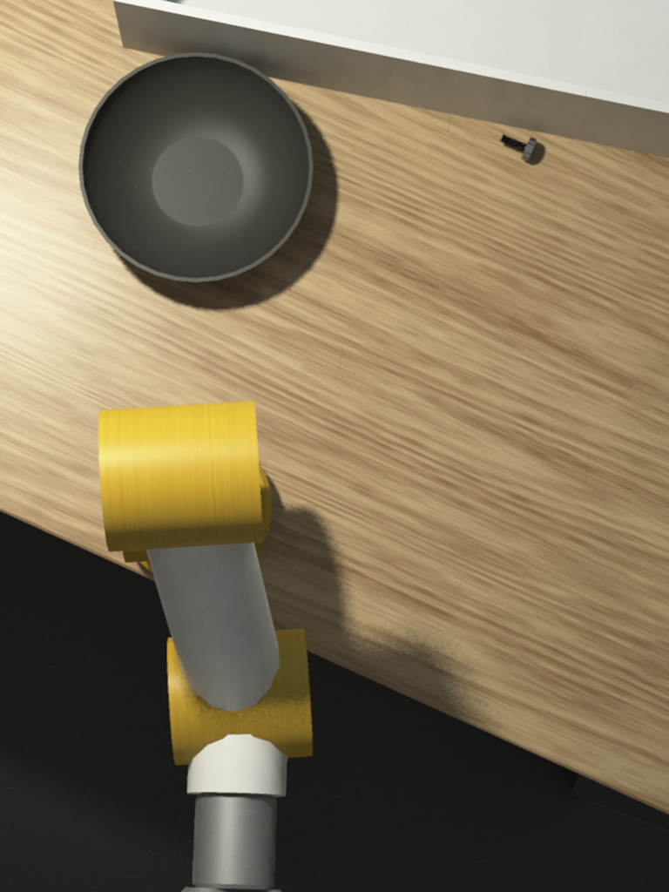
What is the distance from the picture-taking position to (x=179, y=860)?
2355 millimetres

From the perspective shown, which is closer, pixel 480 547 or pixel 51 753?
pixel 480 547

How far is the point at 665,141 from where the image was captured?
5.393 feet

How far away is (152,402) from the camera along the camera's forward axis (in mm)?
1652

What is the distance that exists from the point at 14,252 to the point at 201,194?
0.155m

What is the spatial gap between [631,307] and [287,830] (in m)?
0.924

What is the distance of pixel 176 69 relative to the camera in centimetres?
164.3

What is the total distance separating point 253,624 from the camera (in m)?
1.425

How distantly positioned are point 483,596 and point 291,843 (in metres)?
0.805

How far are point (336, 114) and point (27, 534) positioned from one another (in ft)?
2.850

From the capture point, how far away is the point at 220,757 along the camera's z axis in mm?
1480

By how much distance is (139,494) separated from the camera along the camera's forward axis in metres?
1.306

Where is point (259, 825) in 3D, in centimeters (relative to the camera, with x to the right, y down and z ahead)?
(-5.3, 26.7, 148.0)

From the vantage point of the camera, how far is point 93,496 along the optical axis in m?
1.643

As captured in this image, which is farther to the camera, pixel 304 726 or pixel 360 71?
pixel 360 71

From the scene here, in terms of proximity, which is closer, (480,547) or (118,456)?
(118,456)

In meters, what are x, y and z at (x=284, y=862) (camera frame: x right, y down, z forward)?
(-0.056, 0.468, 2.359)

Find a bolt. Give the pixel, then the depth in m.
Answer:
(520,145), 1.672 m
